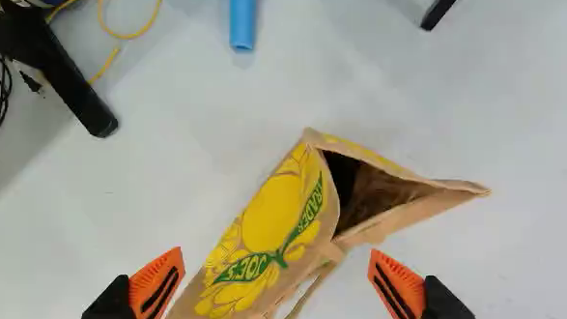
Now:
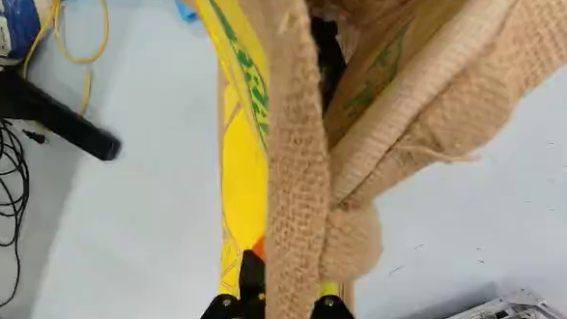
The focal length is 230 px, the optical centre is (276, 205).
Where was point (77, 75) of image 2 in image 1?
[104, 46]
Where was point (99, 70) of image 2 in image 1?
[128, 51]
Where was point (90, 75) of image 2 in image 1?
[116, 51]
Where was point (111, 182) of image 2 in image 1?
[91, 158]
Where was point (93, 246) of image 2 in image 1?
[40, 214]
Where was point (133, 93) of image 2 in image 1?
[153, 86]
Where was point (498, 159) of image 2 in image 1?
[454, 274]
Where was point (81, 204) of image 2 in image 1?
[48, 167]
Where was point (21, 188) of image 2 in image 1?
out of view
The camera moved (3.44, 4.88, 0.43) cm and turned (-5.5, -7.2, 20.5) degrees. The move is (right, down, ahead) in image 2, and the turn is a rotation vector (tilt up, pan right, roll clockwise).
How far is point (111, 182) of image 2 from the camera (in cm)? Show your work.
In image 1: (91, 158)
Lens distortion: small
With the camera's turn undone = (91, 158) rotated by (5.5, 7.2, -20.5) degrees = (125, 199)
Disparity in y = 199 - 182 = 17 px
Pixels from centre = 199 - 205 = -6 px
Depth = (focal length * move down - pixels from centre * move ahead) / disparity = (230 * 4.88 - (-6) * 0.43) / 17 = (1122.4 - (-2.58)) / 17 = 1124.98 / 17 = 66.2 cm
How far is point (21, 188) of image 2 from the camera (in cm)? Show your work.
In image 1: out of view, so can't triangulate
Estimated depth ≈ 69.0 cm
